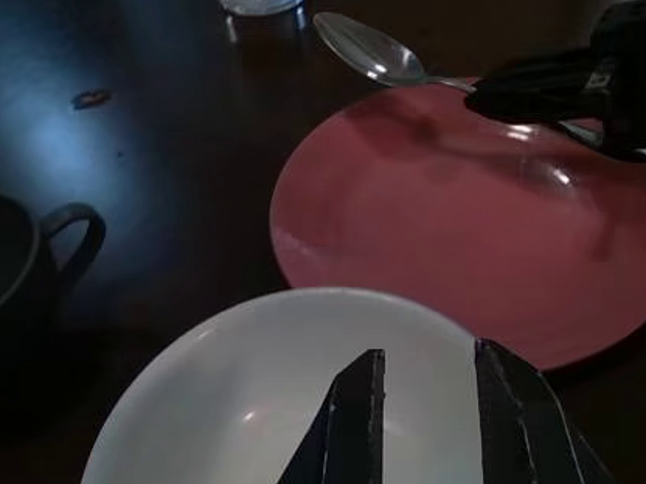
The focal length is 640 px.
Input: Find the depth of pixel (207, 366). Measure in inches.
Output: Roughly 10.0 in
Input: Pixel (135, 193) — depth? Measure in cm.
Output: Roughly 40.2 cm
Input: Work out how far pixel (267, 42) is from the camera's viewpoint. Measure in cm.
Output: Roughly 51.6 cm
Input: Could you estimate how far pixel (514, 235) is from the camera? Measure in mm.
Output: Roughly 341 mm
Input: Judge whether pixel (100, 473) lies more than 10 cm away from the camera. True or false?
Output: True
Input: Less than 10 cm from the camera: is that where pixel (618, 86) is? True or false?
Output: False
